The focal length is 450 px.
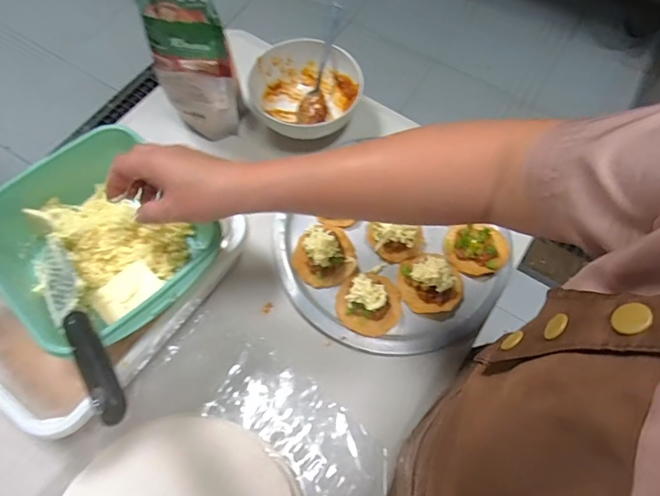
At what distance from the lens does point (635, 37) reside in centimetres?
190.9

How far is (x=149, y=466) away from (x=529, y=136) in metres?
0.480

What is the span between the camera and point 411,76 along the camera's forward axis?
1.982 m

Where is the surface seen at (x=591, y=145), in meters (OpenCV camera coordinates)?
(0.152, -0.059, 0.262)

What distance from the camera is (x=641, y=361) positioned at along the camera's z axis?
187 mm

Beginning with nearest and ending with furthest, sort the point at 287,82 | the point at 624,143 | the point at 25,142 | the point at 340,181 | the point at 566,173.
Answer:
the point at 624,143, the point at 566,173, the point at 340,181, the point at 287,82, the point at 25,142

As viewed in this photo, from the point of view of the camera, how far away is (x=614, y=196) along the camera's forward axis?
0.804ft

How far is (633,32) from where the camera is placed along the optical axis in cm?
190.7

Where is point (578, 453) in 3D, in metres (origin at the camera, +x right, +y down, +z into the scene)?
(0.102, 0.085, 0.186)

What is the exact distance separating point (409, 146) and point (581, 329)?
0.633ft

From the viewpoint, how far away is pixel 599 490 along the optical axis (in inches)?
6.92

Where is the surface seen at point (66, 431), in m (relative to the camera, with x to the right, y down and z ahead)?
(-0.253, 0.177, 0.434)

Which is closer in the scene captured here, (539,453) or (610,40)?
(539,453)

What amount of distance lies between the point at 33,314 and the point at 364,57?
1812 millimetres

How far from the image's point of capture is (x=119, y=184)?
398mm

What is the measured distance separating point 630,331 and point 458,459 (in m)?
0.117

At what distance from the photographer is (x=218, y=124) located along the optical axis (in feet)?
2.137

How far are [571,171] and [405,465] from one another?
0.299 metres

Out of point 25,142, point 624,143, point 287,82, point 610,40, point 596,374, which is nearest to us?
point 596,374

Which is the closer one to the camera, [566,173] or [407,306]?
[566,173]

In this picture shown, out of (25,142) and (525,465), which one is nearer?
(525,465)

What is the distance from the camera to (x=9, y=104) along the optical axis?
5.731 ft

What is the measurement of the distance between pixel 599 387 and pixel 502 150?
186 millimetres
